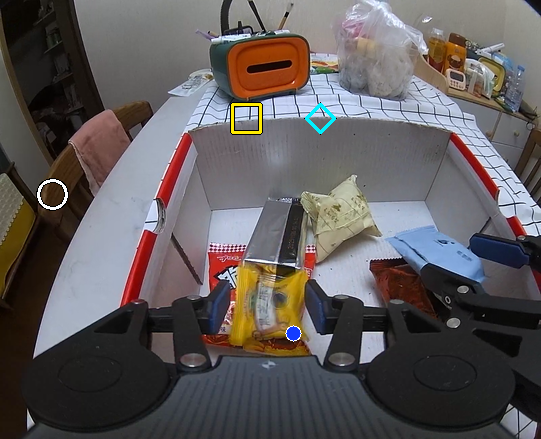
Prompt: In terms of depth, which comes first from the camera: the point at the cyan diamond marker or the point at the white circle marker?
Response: Closer: the point at the cyan diamond marker

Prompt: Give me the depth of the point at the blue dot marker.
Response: It's roughly 166 millimeters from the lens.

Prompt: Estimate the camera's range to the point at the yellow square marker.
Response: I'd estimate 449 millimeters.

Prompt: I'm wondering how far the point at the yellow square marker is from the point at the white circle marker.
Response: approx 420 millimeters

